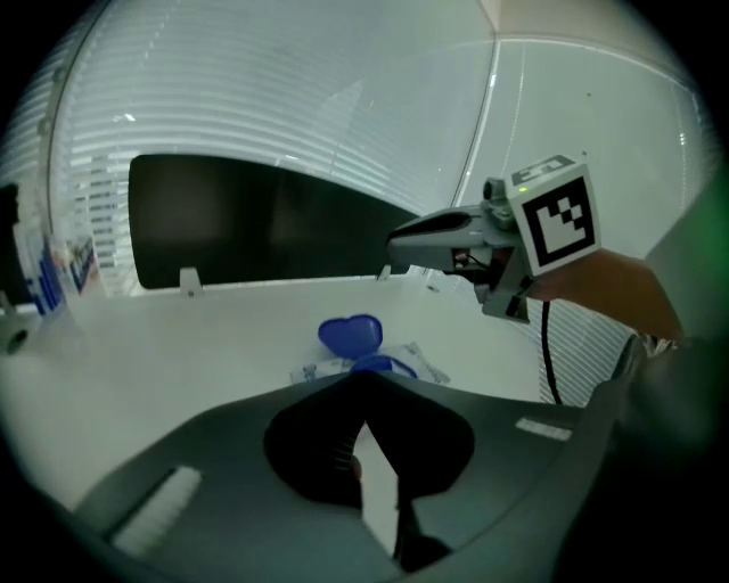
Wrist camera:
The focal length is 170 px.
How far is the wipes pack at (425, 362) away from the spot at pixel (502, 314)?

15.2cm

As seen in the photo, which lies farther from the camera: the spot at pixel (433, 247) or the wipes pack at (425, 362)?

the wipes pack at (425, 362)

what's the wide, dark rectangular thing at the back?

looks like a monitor screen

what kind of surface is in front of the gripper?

a white tabletop

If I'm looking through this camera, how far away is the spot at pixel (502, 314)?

15.8cm

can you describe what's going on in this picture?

a gripper's dark jaws are in the foreground, facing a white table with what looks like a wipes pack with its blue lid open. another gripper with a black and white marker cube is held up on the right. behind the table there's a dark screen and windows with blinds.

